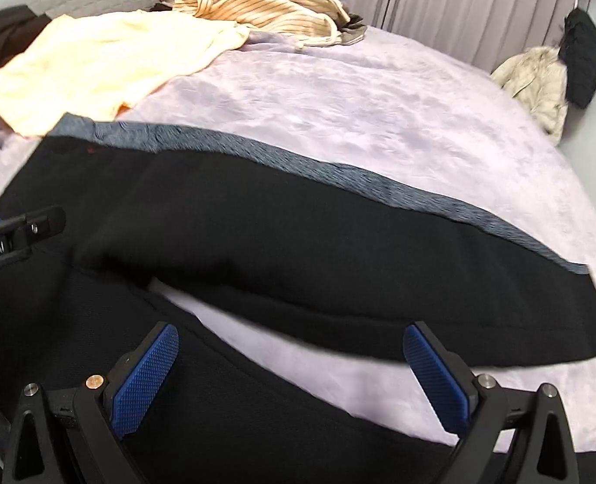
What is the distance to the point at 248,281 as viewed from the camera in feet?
0.500

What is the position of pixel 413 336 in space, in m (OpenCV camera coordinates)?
(0.050, 0.040, 0.104)

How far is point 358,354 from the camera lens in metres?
0.138

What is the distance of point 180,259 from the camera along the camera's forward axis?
0.481ft

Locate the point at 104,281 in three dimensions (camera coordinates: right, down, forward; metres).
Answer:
(-0.130, 0.026, 0.144)

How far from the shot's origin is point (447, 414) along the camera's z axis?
0.212 feet

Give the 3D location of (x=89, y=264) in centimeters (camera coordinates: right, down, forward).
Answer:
(-14.1, 1.5, 14.1)

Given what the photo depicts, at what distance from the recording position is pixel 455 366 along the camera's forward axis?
0.242ft

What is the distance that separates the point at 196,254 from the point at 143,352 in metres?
0.074

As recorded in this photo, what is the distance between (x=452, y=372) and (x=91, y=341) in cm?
17.5

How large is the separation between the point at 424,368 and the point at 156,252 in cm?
15.3

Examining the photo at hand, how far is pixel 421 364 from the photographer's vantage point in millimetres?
94

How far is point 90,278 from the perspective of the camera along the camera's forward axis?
0.466 feet

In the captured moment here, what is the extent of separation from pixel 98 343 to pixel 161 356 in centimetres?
5.8

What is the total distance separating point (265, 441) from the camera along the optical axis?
9.7 centimetres

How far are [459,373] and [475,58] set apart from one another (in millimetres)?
1763

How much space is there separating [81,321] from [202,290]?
84mm

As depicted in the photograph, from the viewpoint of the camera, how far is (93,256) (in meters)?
0.141
